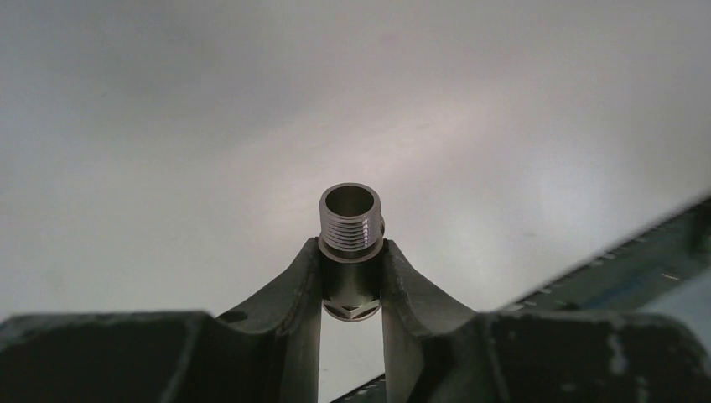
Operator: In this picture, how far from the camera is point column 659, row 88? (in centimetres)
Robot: Its depth is about 25.7 centimetres.
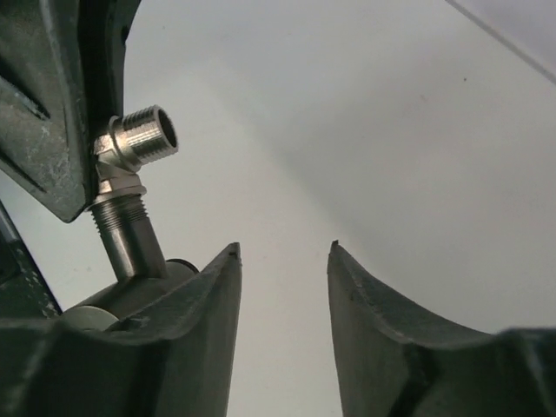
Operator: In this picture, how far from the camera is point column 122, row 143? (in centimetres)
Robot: Its depth is about 13.6 centimetres.
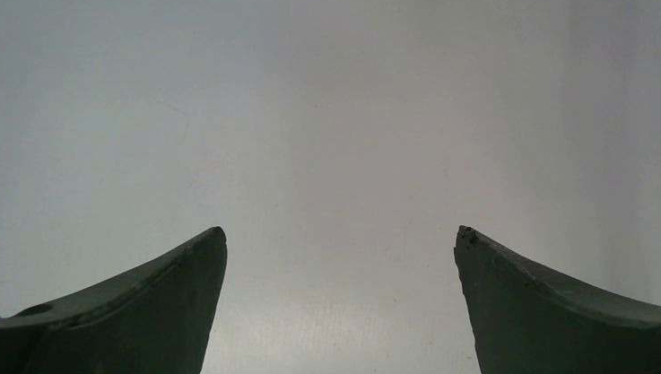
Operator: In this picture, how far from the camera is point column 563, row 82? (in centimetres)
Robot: Its depth is about 42.0 centimetres.
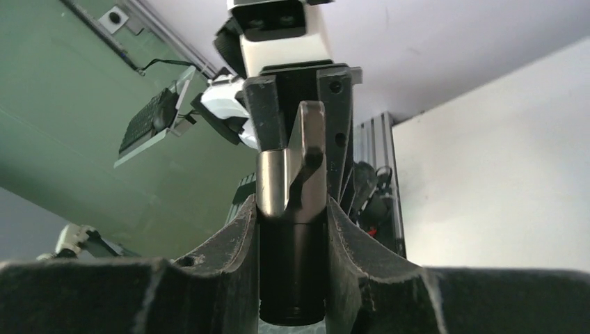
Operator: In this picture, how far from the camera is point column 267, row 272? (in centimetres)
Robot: Its depth is about 10.8 centimetres.
